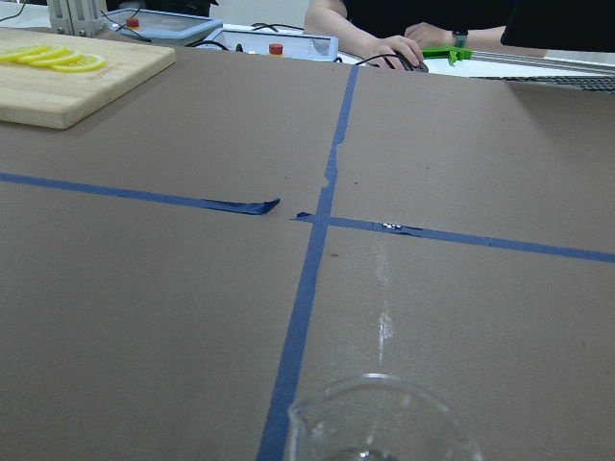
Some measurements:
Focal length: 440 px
Question: How much more depth does the surface at (11,96) have than the surface at (181,294)? Use a full sentence.
Answer: Taking the surface at (181,294) as the reference, the surface at (11,96) is farther away by 16.3 centimeters.

Question: I need the actual distance from the surface at (569,296) to the surface at (410,256), not the on-screen one. Use a full sentence.
Answer: The direct distance between the surface at (569,296) and the surface at (410,256) works out to 9.3 centimeters.

Question: From the surface at (11,96), how far is the surface at (485,382)? Use a full sentence.
Answer: The estimated distance from the surface at (485,382) to the surface at (11,96) is 44.6 centimeters.

